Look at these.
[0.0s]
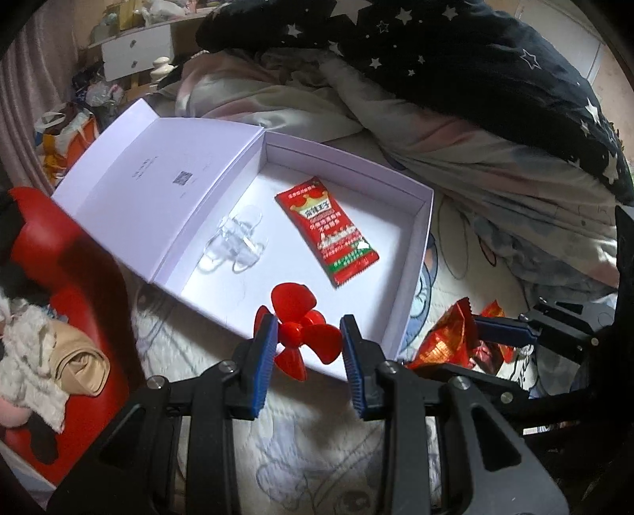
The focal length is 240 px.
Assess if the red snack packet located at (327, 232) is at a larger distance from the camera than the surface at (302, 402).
yes
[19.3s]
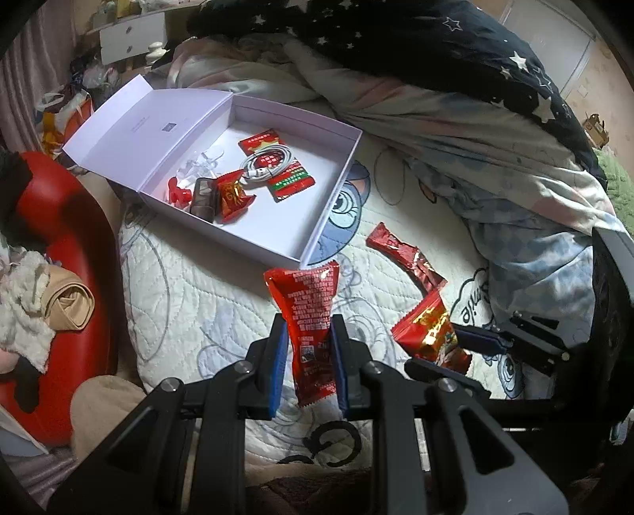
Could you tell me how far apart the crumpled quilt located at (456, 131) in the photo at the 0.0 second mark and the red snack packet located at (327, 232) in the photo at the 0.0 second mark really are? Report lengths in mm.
210
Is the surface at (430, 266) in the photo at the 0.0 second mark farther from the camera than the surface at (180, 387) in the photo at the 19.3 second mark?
yes
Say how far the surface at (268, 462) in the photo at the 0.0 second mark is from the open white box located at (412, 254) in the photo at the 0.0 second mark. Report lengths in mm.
260
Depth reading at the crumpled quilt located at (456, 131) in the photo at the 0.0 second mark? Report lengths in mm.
231
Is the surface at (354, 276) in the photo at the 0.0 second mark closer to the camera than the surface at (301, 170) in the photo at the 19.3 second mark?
yes
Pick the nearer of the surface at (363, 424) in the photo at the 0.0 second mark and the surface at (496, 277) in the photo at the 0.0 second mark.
surface at (363, 424) in the photo at the 0.0 second mark
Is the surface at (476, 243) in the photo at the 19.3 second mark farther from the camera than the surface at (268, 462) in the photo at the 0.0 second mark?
yes
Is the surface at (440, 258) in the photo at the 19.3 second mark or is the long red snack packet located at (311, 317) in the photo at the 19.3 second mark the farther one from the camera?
surface at (440, 258) in the photo at the 19.3 second mark
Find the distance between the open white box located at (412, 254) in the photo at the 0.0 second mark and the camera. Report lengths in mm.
252
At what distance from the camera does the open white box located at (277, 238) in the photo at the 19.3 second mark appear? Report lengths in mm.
290
